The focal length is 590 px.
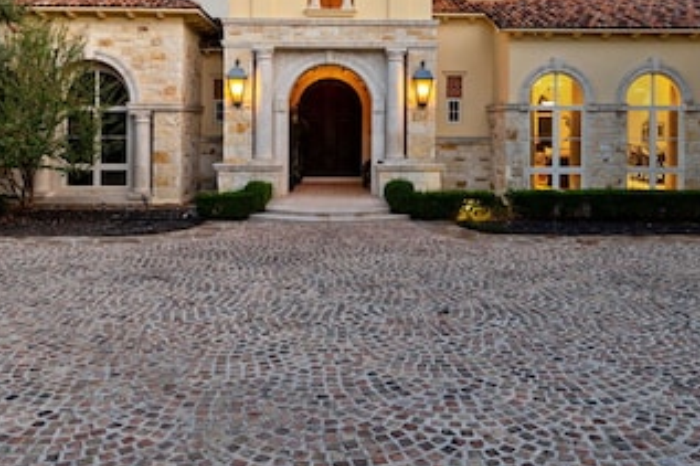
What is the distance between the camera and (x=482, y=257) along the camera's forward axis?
939 centimetres

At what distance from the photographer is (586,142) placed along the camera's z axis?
16171 millimetres

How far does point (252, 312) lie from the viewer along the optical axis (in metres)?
6.49

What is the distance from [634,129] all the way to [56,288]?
48.9 ft

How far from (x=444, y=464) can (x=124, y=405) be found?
2215 mm

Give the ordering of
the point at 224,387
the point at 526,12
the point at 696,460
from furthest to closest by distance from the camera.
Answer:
1. the point at 526,12
2. the point at 224,387
3. the point at 696,460

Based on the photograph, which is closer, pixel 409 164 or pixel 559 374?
pixel 559 374

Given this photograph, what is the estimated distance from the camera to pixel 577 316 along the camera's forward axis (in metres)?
6.37

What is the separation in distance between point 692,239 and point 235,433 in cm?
1034

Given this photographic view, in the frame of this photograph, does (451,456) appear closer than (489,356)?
Yes

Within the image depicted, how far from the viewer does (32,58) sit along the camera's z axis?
11.9 m

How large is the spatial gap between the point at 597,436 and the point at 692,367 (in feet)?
5.48

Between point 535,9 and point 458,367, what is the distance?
1442 cm

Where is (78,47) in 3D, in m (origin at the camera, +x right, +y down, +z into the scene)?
(-6.04, -4.17, 12.80)

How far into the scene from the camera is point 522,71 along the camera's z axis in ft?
51.9

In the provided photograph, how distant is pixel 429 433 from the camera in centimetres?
394

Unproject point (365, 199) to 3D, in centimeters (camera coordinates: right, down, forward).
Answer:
(38, -90, 1480)

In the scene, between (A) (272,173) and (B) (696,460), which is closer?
(B) (696,460)

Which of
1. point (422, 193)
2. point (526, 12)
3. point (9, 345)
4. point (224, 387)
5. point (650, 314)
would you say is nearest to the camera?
point (224, 387)

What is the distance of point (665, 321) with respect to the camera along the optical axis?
20.5 ft

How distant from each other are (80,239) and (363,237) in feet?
16.9

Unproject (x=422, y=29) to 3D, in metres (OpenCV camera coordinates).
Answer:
(1.87, -5.25, 14.65)

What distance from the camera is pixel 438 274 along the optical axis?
8214mm
